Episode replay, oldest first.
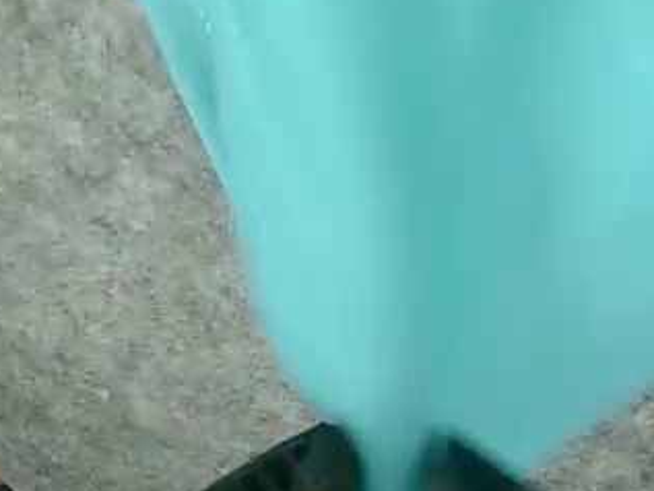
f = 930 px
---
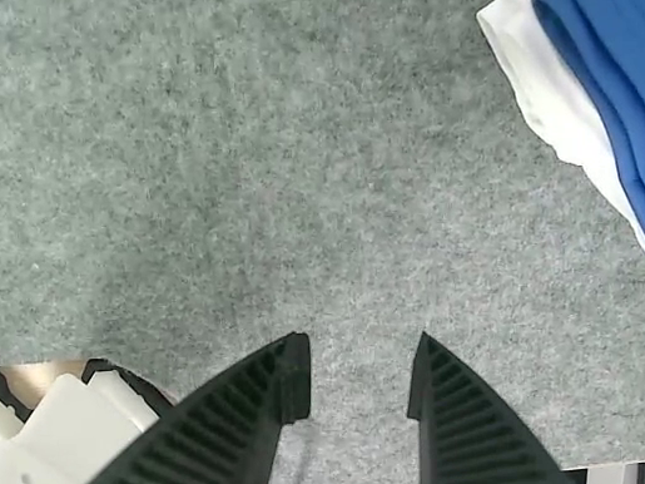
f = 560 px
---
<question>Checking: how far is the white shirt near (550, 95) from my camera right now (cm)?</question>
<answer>20.2 cm or so.</answer>
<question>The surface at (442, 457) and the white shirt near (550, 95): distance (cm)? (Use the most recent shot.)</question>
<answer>Just about 15.4 cm.</answer>
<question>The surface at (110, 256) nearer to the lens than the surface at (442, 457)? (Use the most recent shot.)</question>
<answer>nope</answer>
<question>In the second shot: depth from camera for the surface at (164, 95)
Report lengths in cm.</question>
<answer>The surface at (164, 95) sits about 21.4 cm away.</answer>
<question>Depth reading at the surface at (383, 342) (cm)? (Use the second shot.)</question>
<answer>Depth: 25.0 cm.</answer>
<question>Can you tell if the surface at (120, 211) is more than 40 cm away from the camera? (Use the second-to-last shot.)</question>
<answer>nope</answer>
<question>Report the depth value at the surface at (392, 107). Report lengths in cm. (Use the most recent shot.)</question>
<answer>I'd estimate 21.9 cm.</answer>
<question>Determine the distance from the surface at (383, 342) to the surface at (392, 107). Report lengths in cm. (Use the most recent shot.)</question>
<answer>Roughly 10.2 cm.</answer>
